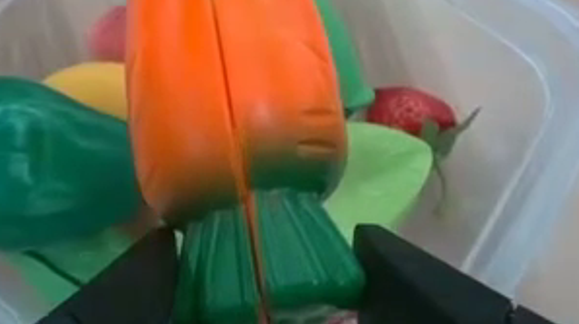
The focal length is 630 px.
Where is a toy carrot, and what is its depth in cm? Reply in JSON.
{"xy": [232, 80], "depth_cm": 9.6}
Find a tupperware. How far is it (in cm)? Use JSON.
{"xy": [434, 18], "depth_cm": 26.4}
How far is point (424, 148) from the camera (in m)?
0.18
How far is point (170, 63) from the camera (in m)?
0.10
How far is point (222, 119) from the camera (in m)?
0.10
